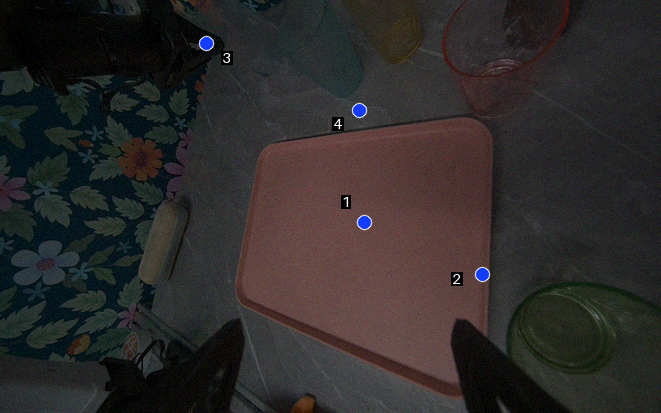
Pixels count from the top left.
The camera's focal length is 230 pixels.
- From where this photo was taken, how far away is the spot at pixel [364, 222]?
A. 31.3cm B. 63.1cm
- A
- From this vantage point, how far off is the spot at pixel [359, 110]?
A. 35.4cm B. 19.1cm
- A
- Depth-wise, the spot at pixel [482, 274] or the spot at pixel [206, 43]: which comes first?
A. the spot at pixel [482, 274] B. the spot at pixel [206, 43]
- A
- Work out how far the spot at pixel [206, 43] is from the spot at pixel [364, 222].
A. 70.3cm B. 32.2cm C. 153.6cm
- B
